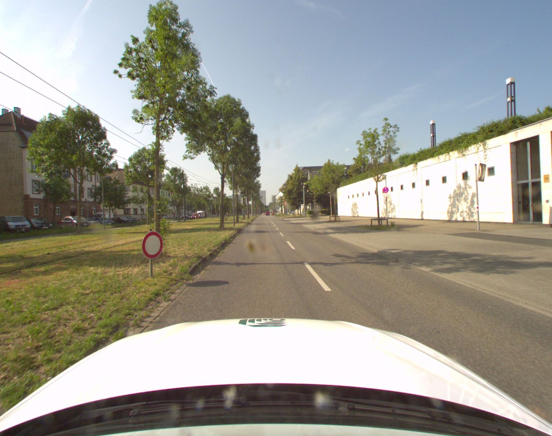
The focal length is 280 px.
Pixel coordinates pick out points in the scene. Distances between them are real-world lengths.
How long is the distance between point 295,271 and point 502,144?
1872 cm

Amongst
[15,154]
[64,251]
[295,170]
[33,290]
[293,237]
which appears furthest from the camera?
[295,170]

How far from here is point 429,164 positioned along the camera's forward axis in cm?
2651

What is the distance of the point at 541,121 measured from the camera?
16.2 meters

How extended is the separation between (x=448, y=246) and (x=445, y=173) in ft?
53.1

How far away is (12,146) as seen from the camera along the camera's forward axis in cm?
3931

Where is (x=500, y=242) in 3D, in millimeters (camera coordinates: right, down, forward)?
(8232, 884, 11096)

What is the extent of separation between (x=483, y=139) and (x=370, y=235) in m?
11.4

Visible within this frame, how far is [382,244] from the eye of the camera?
12.4m

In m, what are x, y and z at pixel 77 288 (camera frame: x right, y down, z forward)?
(-3.69, 1.29, 5.09)

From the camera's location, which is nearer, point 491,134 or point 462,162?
point 491,134

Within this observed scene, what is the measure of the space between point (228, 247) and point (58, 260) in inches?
236

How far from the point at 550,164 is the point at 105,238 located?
82.3ft

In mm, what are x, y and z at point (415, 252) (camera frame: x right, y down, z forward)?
(4759, 1145, 10141)

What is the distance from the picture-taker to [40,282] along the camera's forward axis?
544 cm

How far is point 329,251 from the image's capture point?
10.9 meters

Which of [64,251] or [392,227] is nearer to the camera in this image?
[64,251]

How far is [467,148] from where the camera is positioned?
21.5 m

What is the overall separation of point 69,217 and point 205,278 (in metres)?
55.0

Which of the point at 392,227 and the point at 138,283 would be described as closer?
the point at 138,283

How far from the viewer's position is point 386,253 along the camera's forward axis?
33.6 ft

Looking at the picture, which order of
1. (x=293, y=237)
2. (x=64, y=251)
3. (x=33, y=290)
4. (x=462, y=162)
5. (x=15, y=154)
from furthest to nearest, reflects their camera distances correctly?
(x=15, y=154) > (x=462, y=162) > (x=293, y=237) > (x=64, y=251) > (x=33, y=290)

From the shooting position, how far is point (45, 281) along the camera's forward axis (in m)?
5.61
